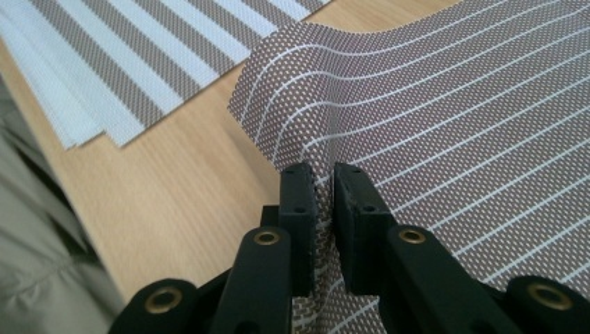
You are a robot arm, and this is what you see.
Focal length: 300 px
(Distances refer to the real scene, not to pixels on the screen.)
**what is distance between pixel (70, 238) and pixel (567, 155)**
11.9 inches

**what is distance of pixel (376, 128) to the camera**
5.1 inches

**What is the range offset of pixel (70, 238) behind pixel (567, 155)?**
4.0 inches

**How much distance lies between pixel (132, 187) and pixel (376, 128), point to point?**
4.4 inches

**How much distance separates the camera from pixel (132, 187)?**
5.3 inches

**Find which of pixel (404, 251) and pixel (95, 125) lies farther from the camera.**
pixel (95, 125)

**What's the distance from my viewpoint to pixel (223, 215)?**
5.1 inches

